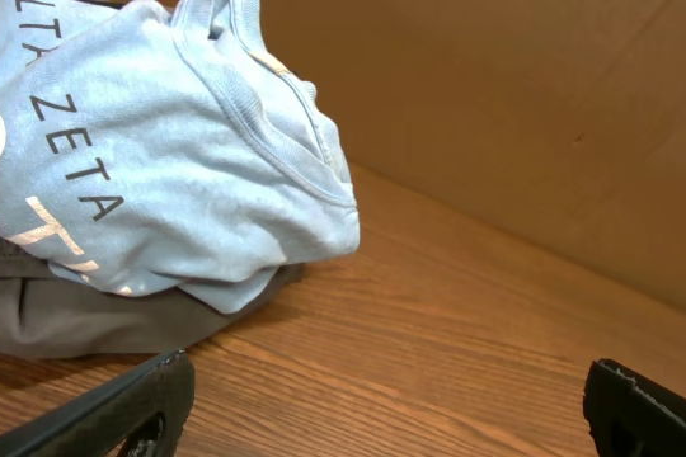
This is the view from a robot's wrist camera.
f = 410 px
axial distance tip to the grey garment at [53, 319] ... 8cm
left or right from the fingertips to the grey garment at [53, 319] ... left
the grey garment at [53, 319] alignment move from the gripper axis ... left: 16cm and down: 5cm
